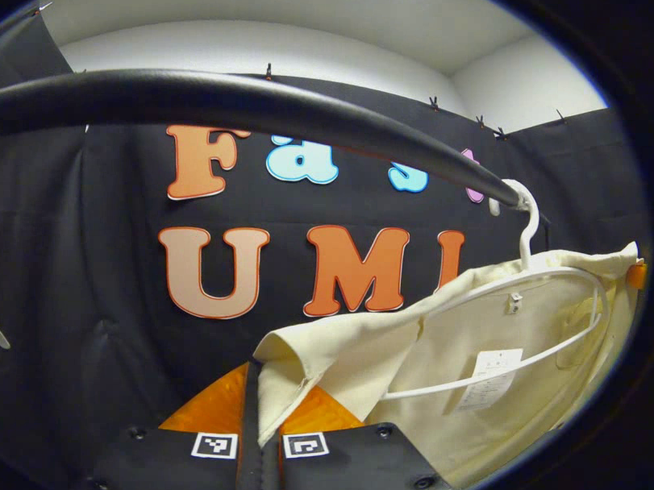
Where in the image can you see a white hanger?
[523,275]

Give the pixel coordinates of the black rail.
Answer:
[197, 93]

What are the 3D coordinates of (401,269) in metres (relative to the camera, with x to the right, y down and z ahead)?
(0.252, 0.090, 0.830)

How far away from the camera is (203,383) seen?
2.189ft

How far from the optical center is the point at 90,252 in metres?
0.489

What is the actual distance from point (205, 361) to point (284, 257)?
0.459m

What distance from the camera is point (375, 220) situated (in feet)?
2.664

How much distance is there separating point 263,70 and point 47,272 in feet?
3.927

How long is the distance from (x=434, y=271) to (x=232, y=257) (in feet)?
2.205

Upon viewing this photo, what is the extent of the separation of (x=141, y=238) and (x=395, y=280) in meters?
0.809

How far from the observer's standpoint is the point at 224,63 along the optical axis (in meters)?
0.824

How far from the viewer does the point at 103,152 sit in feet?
1.763

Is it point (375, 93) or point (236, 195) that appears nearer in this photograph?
point (236, 195)

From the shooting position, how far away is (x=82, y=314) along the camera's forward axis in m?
0.425

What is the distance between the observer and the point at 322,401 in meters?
0.099

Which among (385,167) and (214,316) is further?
(385,167)

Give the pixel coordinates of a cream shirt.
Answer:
(390, 347)

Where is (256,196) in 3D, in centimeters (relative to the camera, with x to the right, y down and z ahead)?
(-19.6, -15.7, 69.5)

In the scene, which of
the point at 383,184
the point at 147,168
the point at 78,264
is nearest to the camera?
the point at 78,264

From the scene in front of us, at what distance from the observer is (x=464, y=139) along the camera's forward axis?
95.8cm
